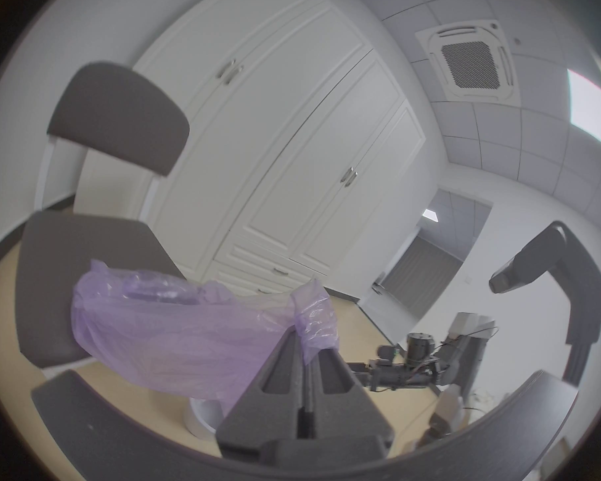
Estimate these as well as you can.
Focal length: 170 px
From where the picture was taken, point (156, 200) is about 60.7 centimeters away.
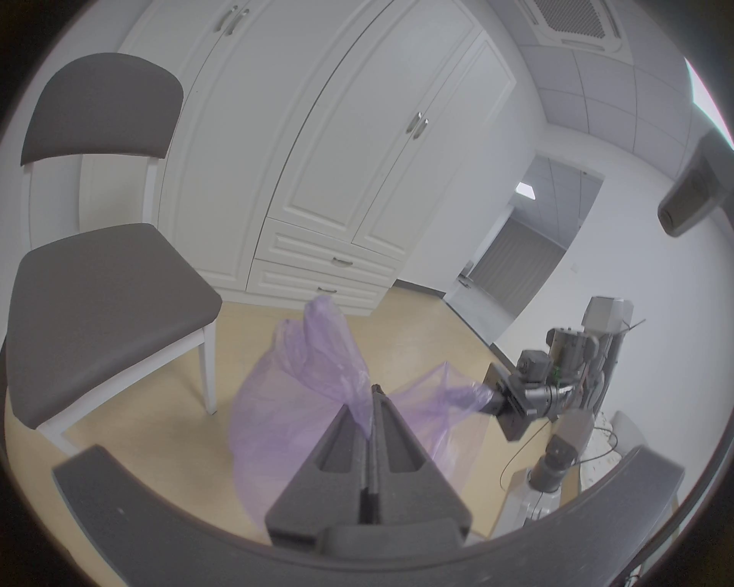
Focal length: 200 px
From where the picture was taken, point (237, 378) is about 58.0 centimeters away.
